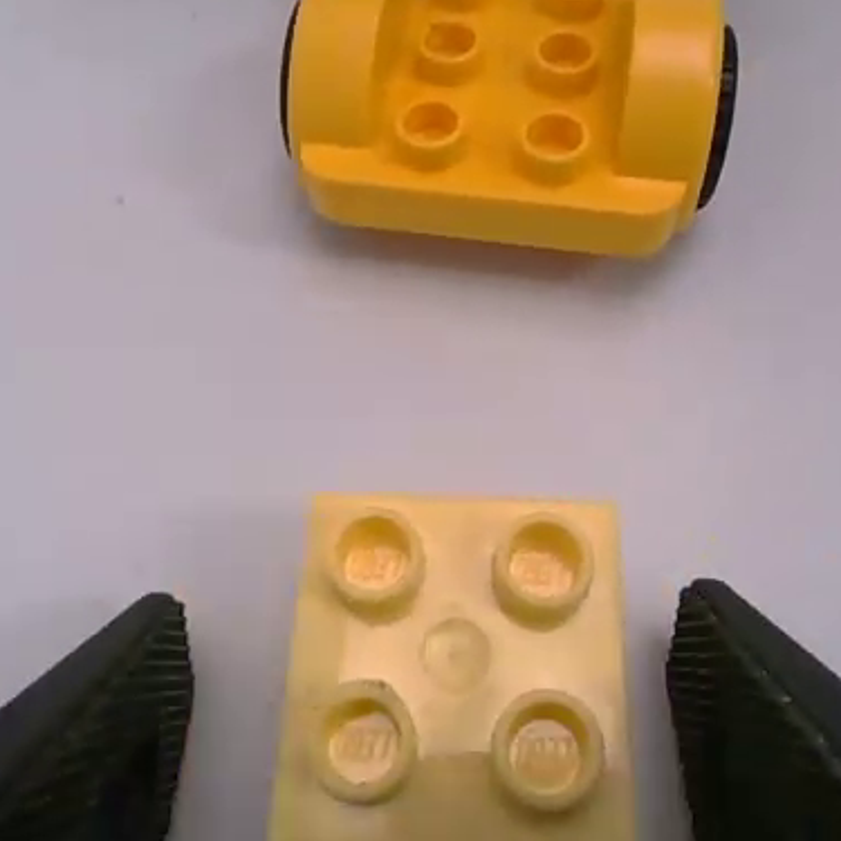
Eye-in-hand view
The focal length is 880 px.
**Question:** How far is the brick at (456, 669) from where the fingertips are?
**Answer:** 13 millimetres

